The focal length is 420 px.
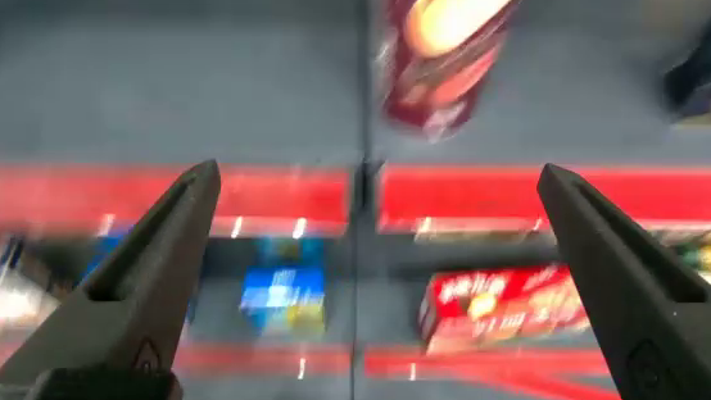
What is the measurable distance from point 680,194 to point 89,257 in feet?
2.282

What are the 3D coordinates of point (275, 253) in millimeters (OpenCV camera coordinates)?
(-113, 75, 592)

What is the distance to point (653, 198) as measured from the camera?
0.847ft

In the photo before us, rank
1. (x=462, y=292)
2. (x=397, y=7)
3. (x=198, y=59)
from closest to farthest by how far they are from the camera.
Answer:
(x=397, y=7)
(x=198, y=59)
(x=462, y=292)

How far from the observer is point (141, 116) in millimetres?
278

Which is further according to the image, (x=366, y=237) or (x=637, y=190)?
(x=366, y=237)

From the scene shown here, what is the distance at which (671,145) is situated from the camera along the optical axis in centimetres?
26.2

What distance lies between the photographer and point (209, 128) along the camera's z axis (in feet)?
0.894

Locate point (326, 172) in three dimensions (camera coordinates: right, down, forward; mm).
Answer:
(-18, -17, 254)

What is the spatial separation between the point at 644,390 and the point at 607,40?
0.319m

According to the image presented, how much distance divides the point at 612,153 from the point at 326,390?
48.1cm

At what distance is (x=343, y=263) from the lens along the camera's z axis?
63.5 cm

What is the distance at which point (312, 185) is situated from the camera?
0.253 meters

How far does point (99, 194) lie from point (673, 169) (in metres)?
0.349

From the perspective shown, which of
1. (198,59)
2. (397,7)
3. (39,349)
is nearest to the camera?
(39,349)

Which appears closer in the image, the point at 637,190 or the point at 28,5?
the point at 637,190

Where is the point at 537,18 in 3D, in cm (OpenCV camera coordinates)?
(14.7, -14.7, 33.5)

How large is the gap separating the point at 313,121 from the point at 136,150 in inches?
4.46

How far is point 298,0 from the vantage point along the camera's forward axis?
1.169 ft

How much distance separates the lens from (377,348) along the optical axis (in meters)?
0.573

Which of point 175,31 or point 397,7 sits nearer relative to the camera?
point 397,7

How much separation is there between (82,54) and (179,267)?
0.991ft

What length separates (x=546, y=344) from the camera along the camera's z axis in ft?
1.903
